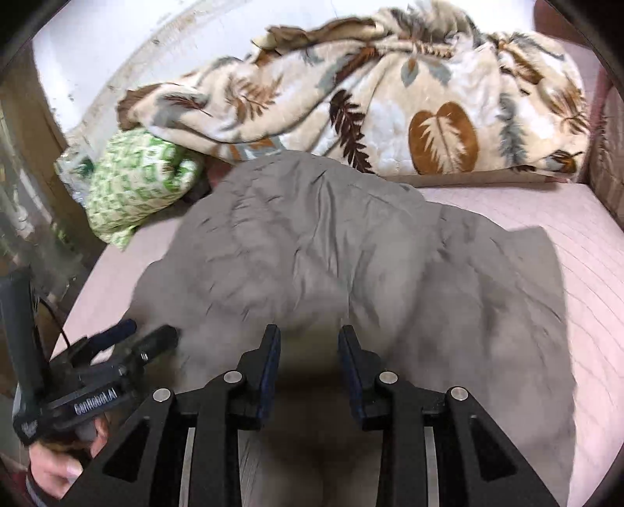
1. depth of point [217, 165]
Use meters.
~0.421 m
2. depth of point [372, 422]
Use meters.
~0.065 m
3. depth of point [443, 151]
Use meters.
~0.275 m
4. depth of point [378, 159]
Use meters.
~0.327 m
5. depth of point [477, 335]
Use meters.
~0.120 m
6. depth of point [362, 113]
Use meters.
~0.295 m
